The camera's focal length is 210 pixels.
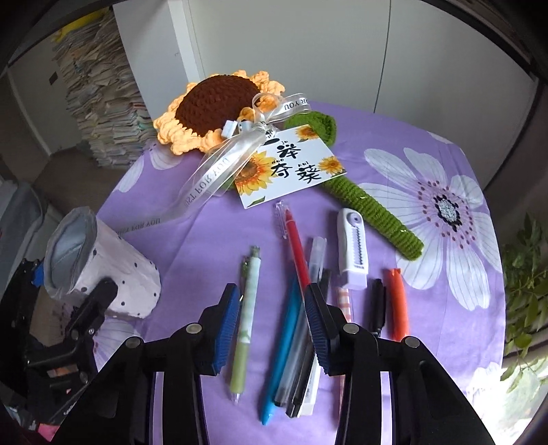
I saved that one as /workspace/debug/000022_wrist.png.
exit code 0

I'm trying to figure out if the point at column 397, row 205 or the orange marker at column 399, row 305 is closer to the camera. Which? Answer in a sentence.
Comparing how far the point at column 397, row 205 and the orange marker at column 399, row 305 are from the camera, the nearer is the orange marker at column 399, row 305.
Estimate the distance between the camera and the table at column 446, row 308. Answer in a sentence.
The distance between the lens and the table at column 446, row 308 is 0.14 m.
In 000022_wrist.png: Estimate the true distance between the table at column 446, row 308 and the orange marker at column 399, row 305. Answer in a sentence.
Going straight from the table at column 446, row 308 to the orange marker at column 399, row 305 covers 0.07 m.
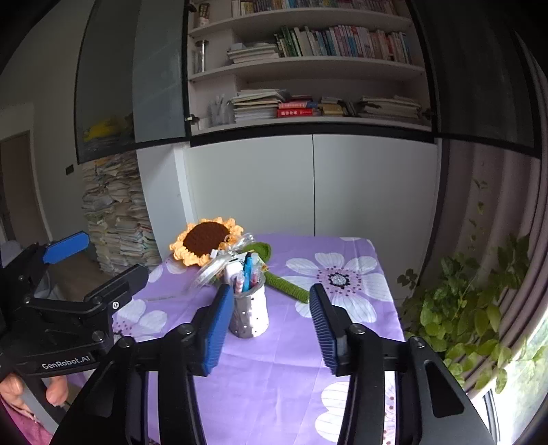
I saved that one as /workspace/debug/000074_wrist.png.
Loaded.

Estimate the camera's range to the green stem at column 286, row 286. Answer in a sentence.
The z-distance from the camera to the green stem at column 286, row 286 is 0.40 m.
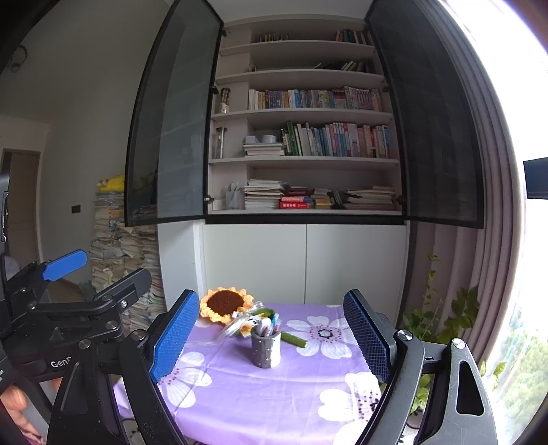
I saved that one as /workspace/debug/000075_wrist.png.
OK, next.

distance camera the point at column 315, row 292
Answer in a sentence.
From the lens, the point at column 315, row 292 is about 0.99 m away.
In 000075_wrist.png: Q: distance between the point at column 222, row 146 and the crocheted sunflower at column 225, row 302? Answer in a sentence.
The 3D distance between the point at column 222, row 146 and the crocheted sunflower at column 225, row 302 comes to 0.80 m.
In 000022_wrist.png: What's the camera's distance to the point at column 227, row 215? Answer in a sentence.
The estimated depth of the point at column 227, row 215 from the camera is 0.21 m.
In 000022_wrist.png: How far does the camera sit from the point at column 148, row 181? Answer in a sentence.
In camera coordinates, the point at column 148, row 181 has a depth of 0.26 m.
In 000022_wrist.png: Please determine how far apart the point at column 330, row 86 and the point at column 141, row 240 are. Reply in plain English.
Straight-line distance, the point at column 330, row 86 to the point at column 141, row 240: 0.57 m.
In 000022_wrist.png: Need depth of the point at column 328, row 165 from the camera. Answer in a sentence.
From the lens, the point at column 328, row 165 is about 0.20 m away.
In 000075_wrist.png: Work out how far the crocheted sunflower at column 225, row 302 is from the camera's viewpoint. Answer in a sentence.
The crocheted sunflower at column 225, row 302 is at a depth of 0.67 m.
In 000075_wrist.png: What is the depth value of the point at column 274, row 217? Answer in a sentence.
Measured from the camera, the point at column 274, row 217 is 1.00 m away.
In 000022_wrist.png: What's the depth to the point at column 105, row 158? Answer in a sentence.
Measured from the camera, the point at column 105, row 158 is 1.05 m away.
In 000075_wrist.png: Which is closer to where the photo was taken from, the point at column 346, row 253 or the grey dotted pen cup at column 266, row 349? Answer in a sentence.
Between the point at column 346, row 253 and the grey dotted pen cup at column 266, row 349, the one more in the foreground is the grey dotted pen cup at column 266, row 349.
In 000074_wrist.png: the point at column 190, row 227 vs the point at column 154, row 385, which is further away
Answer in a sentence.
Of the point at column 190, row 227 and the point at column 154, row 385, the one sitting further away is the point at column 190, row 227.
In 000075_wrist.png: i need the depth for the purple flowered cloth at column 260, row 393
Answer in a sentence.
As far as I can tell, the purple flowered cloth at column 260, row 393 is 0.35 m from the camera.
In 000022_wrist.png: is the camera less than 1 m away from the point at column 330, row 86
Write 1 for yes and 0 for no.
1
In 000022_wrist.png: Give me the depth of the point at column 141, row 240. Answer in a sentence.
Looking through the camera, the point at column 141, row 240 is about 0.20 m away.
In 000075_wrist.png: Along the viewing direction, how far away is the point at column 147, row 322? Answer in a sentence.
The point at column 147, row 322 sits 1.19 m from the camera.
